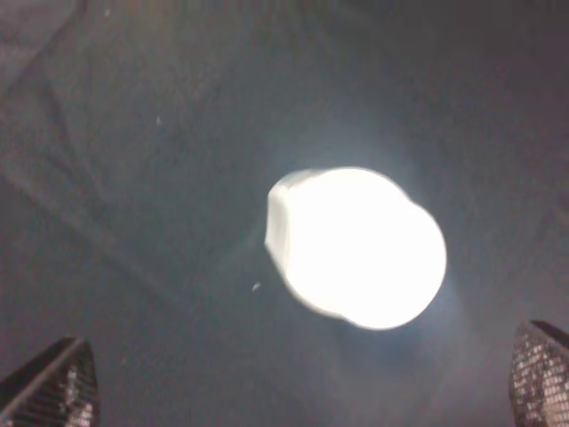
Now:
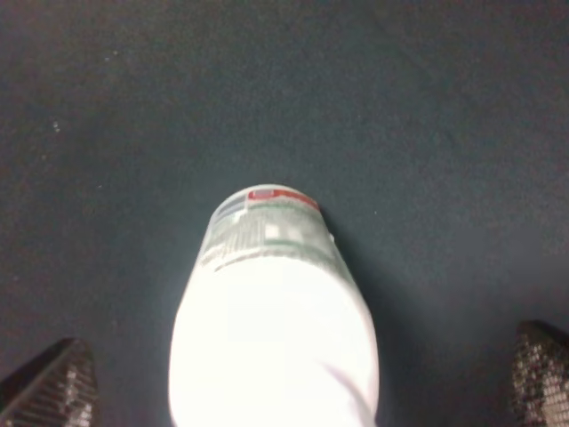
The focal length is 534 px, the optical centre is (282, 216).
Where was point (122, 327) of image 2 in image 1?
[193, 278]
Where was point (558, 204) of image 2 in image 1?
[516, 194]
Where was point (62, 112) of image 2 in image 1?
[165, 110]
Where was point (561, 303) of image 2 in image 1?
[524, 271]
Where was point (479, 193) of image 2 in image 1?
[460, 183]
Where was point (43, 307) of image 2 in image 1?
[134, 259]
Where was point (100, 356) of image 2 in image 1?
[175, 302]
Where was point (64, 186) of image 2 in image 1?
[160, 164]
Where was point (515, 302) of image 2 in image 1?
[489, 269]
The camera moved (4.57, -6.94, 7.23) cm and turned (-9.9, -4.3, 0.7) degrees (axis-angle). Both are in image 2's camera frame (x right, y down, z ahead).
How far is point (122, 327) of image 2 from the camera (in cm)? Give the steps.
Match in image 1: (193, 278)
Lens distortion: small
Without the rotation = (193, 278) rotated by (9.9, 4.3, -0.7) degrees = (234, 186)
Parallax in y = 186 - 327 = -141 px
Pixels from centre = 186 - 216 = -30 px
Depth = (focal length * move down - pixels from centre * move ahead) / parallax = (534 * (-6.94) - (-30) * 7.23) / (-141) = (-3705.96 - (-216.9)) / (-141) = -3489.06 / (-141) = 24.7 cm
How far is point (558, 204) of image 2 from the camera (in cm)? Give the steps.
Match in image 1: (516, 194)
Lens distortion: small
Without the rotation = (516, 194) rotated by (9.9, 4.3, -0.7) degrees = (571, 94)
Parallax in y = 94 - 204 = -110 px
Pixels from centre = 94 - 216 = -122 px
Depth = (focal length * move down - pixels from centre * move ahead) / parallax = (534 * (-6.94) - (-122) * 7.23) / (-110) = (-3705.96 - (-882.06)) / (-110) = -2823.9 / (-110) = 25.7 cm
